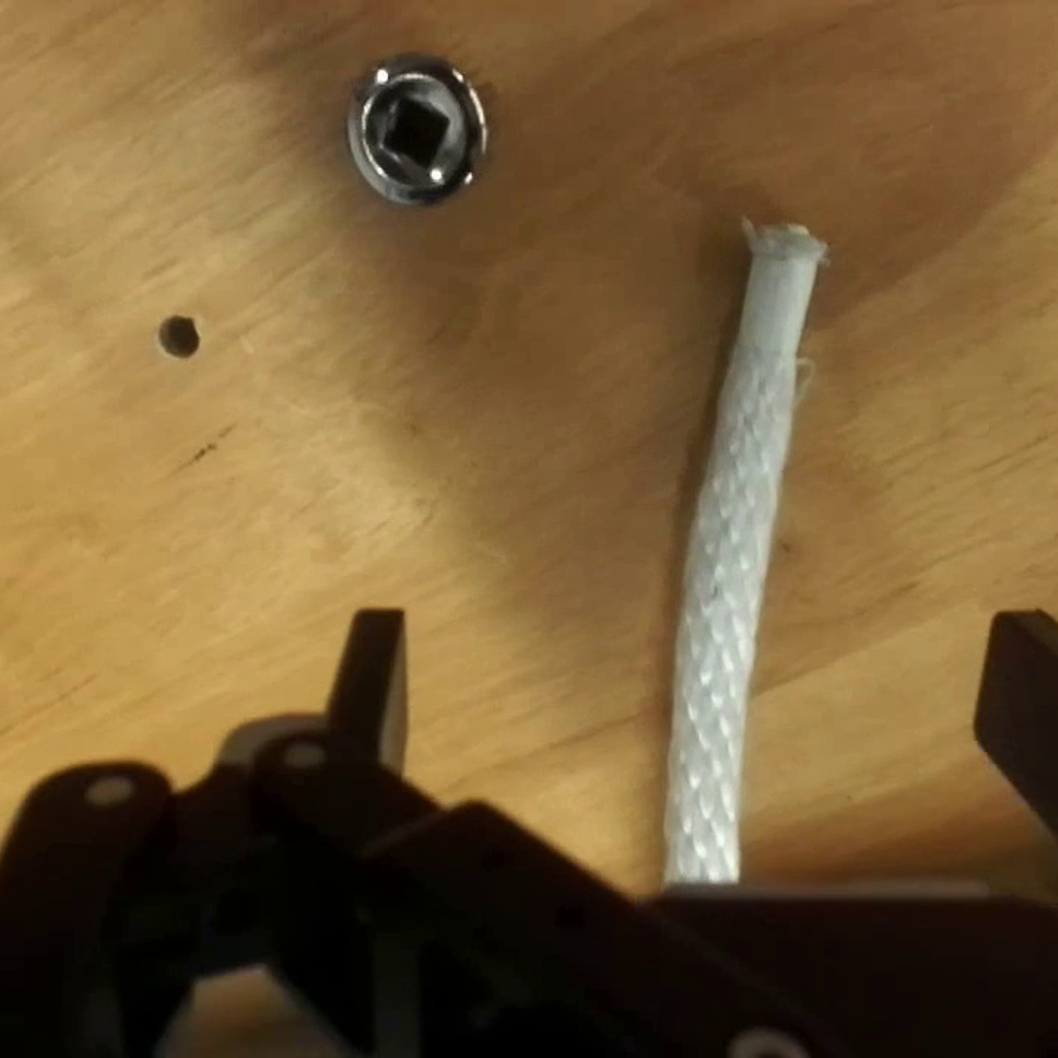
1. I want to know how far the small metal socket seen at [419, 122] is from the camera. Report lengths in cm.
21.1 cm.
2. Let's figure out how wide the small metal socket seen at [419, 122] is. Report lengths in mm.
roughly 27 mm
